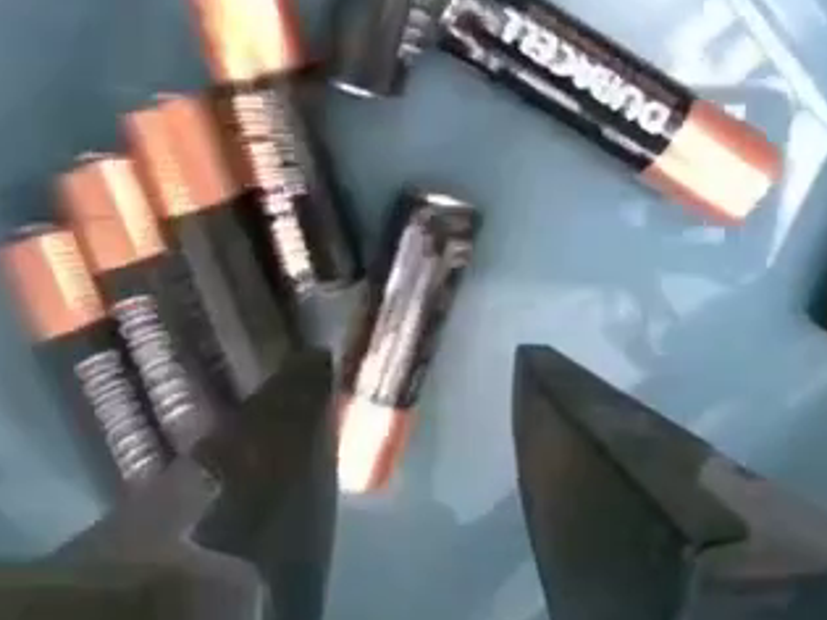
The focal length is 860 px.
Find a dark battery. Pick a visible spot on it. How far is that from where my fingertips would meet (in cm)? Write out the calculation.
Where the fingertips would meet: pixel (418, 392), depth ~ 10.9 cm
Dark battery: pixel (426, 237), depth ~ 12.5 cm
Ahead = object depth - fingertip depth = 12.5 - 10.9 = 1.6 cm
Right of the fingertips ~ 0.3 cm
Down from the fingertips ~ -2.0 cm
Total distance = sqrt(ahead**2 + right**2 + down**2) = sqrt(1.6**2 + 0.3**2 + (-2.0)**2) = 2.6 cm
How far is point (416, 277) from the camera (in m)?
0.127
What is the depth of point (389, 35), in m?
0.118
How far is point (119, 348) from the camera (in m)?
0.134
